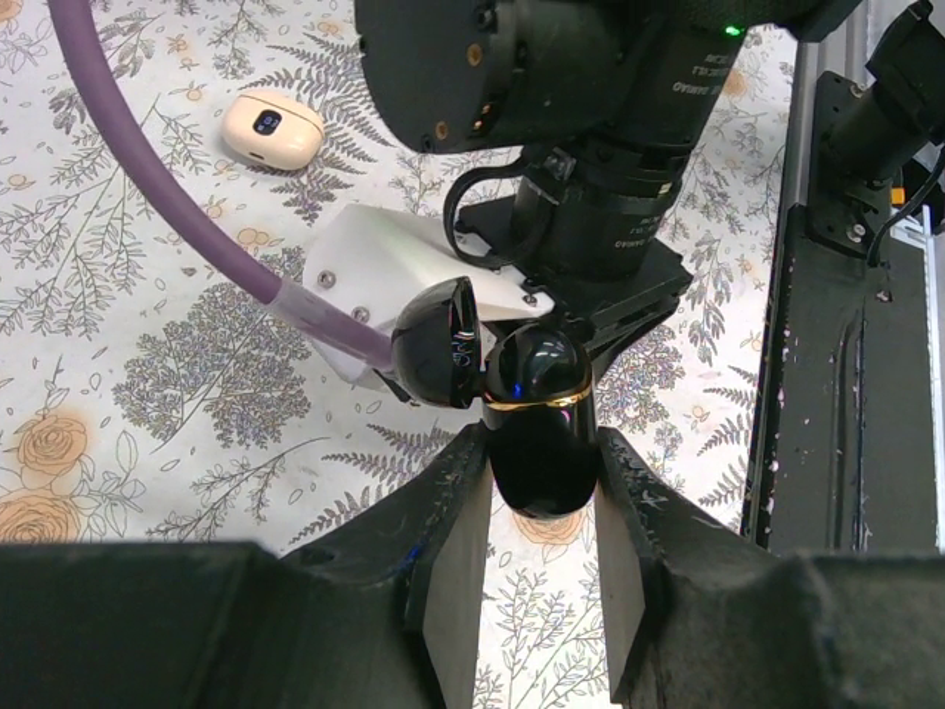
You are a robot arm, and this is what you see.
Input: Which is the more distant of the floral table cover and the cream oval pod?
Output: The cream oval pod
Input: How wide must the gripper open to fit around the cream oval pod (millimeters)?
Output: 54 millimeters
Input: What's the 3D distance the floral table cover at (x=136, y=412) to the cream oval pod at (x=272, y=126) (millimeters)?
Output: 178 millimeters
